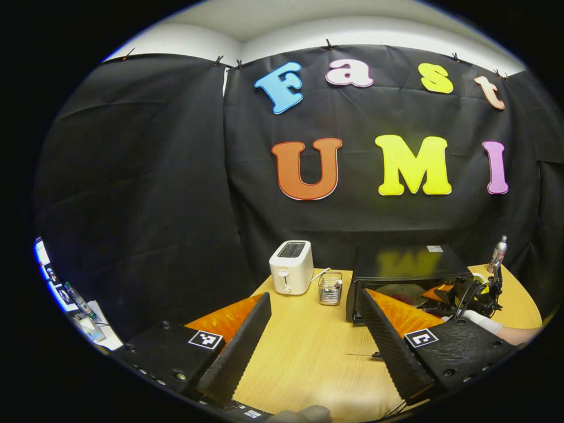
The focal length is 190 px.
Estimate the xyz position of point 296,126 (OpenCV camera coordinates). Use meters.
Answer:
(0.052, -0.435, 0.770)

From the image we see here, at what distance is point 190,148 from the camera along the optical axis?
2.179ft

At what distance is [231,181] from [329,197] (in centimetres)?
46.3

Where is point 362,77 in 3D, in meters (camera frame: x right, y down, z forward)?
(0.324, -0.714, 0.594)

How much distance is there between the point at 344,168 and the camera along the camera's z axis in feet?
2.370

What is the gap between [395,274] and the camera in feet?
1.143

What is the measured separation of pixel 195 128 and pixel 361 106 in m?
0.712

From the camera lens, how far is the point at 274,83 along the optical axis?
0.751 metres

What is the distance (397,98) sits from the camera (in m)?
0.560

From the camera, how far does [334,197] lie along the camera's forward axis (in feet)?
2.453

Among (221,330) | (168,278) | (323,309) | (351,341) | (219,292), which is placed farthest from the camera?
(219,292)

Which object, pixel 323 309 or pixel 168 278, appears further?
pixel 168 278

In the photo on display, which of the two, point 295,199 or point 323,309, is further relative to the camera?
point 295,199

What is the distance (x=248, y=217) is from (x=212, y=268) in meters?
0.329

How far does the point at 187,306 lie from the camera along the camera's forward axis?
641mm

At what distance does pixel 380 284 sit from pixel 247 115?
925 millimetres

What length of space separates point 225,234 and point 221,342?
78.8 centimetres

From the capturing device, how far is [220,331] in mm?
84

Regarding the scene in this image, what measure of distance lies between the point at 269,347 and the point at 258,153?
0.824 m

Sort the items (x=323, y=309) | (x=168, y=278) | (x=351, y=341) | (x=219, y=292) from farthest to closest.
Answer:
1. (x=219, y=292)
2. (x=168, y=278)
3. (x=323, y=309)
4. (x=351, y=341)

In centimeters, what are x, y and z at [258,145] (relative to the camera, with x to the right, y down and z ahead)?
(-11.8, -33.7, 81.0)

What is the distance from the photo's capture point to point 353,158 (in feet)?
2.306
